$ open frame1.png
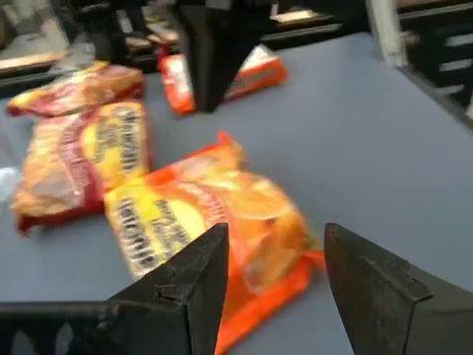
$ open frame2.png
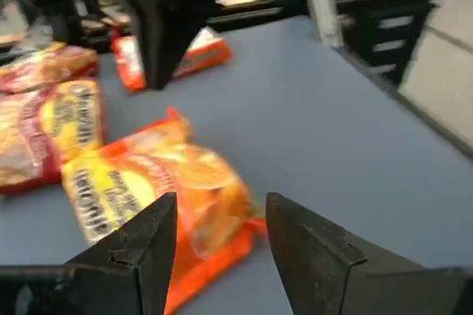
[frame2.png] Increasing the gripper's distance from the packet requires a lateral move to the right.
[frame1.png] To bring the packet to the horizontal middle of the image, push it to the right.
